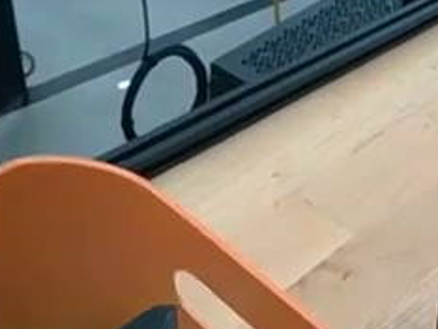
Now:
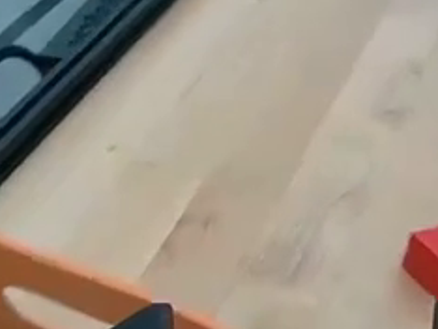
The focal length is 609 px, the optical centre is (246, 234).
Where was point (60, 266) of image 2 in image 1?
[247, 272]
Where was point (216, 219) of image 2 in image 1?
[355, 275]
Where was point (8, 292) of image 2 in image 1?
[178, 275]
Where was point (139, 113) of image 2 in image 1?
[311, 149]
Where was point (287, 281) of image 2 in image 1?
out of view
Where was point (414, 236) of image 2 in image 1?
out of view
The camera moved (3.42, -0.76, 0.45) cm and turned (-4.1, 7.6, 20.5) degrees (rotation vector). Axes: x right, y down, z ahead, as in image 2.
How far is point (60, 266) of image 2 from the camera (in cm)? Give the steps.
In image 1: (247, 272)
Lens distortion: small
With the camera's turn undone = (247, 272) rotated by (4.1, -7.6, -20.5) degrees = (173, 241)
Shift in x = 173 − 60 = 113 px
Pixels from centre = 173 − 246 = -73 px
Depth = (focal length × move right − pixels from centre × move ahead) ÷ shift = (609 × 3.42 − (-73) × 0.45) ÷ 113 = (2082.78 − (-32.85)) ÷ 113 = 2115.63 ÷ 113 = 18.7 cm
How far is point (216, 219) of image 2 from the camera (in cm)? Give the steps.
In image 1: (355, 275)
Lens distortion: small
With the camera's turn undone = (355, 275) rotated by (4.1, -7.6, -20.5) degrees = (274, 206)
Shift in x = 274 − 216 = 58 px
Pixels from centre = 274 − 246 = 28 px
Depth = (focal length × move right − pixels from centre × move ahead) ÷ shift = (609 × 3.42 − 28 × 0.45) ÷ 58 = (2082.78 − 12.6) ÷ 58 = 2070.18 ÷ 58 = 35.7 cm
